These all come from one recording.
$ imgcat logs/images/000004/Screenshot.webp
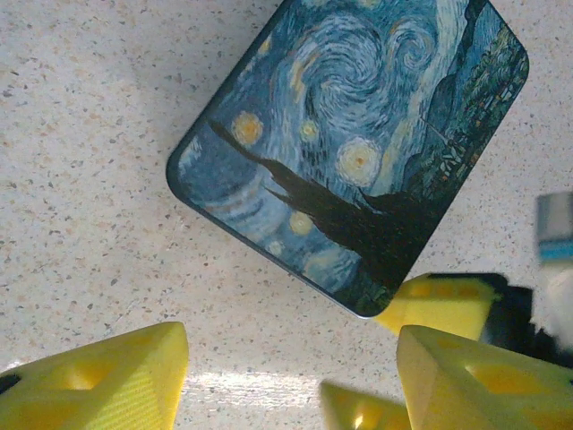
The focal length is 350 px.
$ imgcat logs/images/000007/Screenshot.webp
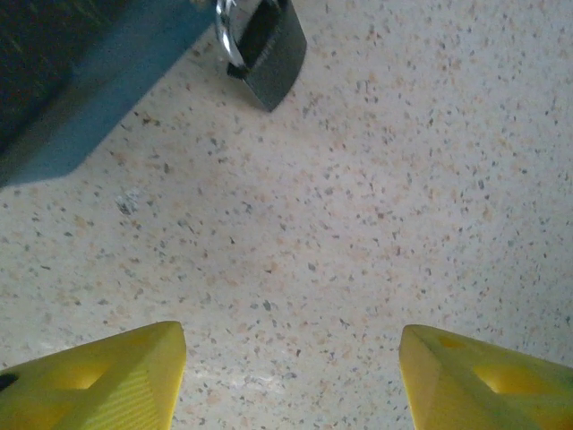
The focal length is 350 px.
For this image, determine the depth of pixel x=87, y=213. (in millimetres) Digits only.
131
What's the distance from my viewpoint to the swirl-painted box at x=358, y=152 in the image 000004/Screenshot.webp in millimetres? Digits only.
163
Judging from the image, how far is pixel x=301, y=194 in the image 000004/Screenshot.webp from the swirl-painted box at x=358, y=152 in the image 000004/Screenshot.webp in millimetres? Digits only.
34
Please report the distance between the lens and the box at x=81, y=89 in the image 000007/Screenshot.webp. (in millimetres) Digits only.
73
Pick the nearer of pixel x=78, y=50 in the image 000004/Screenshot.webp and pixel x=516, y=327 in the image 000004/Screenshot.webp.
pixel x=516, y=327 in the image 000004/Screenshot.webp
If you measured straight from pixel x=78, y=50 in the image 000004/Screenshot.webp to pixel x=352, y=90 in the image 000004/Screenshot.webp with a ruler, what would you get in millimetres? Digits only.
149
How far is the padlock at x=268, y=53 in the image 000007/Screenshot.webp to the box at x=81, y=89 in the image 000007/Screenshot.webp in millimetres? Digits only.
61
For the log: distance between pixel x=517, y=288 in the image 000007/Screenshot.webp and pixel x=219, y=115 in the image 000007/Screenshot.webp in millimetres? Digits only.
187
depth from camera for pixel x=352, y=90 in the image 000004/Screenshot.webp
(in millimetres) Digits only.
158
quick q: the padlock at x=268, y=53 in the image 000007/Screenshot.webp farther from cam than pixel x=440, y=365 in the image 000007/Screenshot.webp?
Yes
